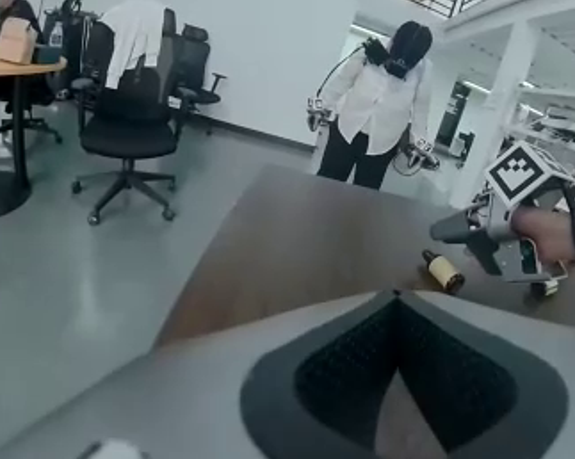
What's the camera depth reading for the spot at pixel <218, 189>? 83.7 inches.
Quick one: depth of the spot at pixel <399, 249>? 15.7 inches.
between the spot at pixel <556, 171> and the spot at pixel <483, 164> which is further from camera The spot at pixel <483, 164>.
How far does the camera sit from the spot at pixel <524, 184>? 8.3 inches.
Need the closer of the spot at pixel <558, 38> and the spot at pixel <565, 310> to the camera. The spot at pixel <565, 310>.
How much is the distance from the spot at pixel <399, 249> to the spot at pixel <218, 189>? 74.3 inches.
